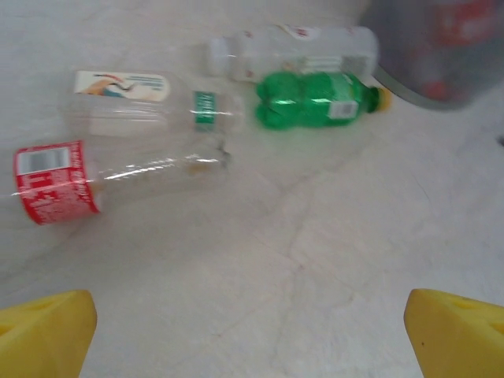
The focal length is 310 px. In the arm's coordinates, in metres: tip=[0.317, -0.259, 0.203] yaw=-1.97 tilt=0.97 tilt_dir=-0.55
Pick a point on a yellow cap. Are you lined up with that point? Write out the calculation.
Yellow cap: pixel (384, 99)
Going straight down, the gripper lands at: (200, 339)
Offset right in the image ≈ 0.192 m
Offset up in the image ≈ 0.252 m
Image right, in the arm's axes = (cos(yaw), sin(yaw)) = (cos(-1.97), sin(-1.97)) = (-0.389, -0.921)
Image up, in the arm's axes = (-sin(yaw), cos(yaw)) = (0.921, -0.389)
Move = offset right · image right + offset up · image up = 0.192 · (-0.389, -0.921) + 0.252 · (0.921, -0.389) = (0.157, -0.275) m
New position = tip + move = (0.317, -0.259) + (0.157, -0.275) = (0.474, -0.534) m
Distance to move = √(0.157² + (-0.275)²) = 0.317 m
Lined up (within 0.02 m)? 0.317 ≥ 0.02, so no
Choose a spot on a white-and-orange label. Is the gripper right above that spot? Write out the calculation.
White-and-orange label: pixel (122, 87)
Going straight down, the gripper lands at: (200, 339)
Offset right in the image ≈ -0.087 m
Offset up in the image ≈ 0.196 m
Image right, in the arm's axes = (cos(yaw), sin(yaw)) = (cos(-1.97), sin(-1.97)) = (-0.389, -0.921)
Image up, in the arm's axes = (-sin(yaw), cos(yaw)) = (0.921, -0.389)
Move = offset right · image right + offset up · image up = -0.087 · (-0.389, -0.921) + 0.196 · (0.921, -0.389) = (0.214, 0.004) m
New position = tip + move = (0.317, -0.259) + (0.214, 0.004) = (0.531, -0.255) m
Distance to move = √(0.214² + 0.004²) = 0.214 m
Lined up (within 0.02 m)? 0.214 ≥ 0.02, so no
